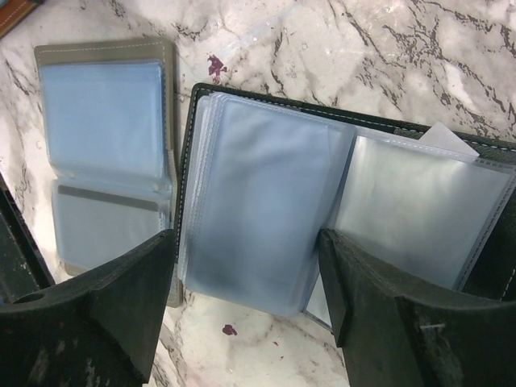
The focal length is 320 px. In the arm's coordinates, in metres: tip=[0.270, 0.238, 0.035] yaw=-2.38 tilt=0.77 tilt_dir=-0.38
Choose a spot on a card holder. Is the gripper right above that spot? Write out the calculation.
Card holder: pixel (502, 172)
Going straight down, the gripper lands at: (248, 237)
Offset right in the picture ≈ 0.099 m
Offset up in the picture ≈ 0.033 m
Picture right, in the arm's axes = (cos(yaw), sin(yaw)) = (cos(-2.38), sin(-2.38)) = (-0.724, -0.690)
Picture up, in the arm's axes = (-sin(yaw), cos(yaw)) = (0.690, -0.724)
Move = offset right × picture right + offset up × picture up = 0.099 × (-0.724, -0.690) + 0.033 × (0.690, -0.724) = (-0.049, -0.092) m
New position = tip + move = (0.270, 0.238) + (-0.049, -0.092) = (0.221, 0.146) m
Distance to move = √((-0.049)² + (-0.092)²) = 0.104 m
Lined up (within 0.02 m)? 0.104 ≥ 0.02, so no
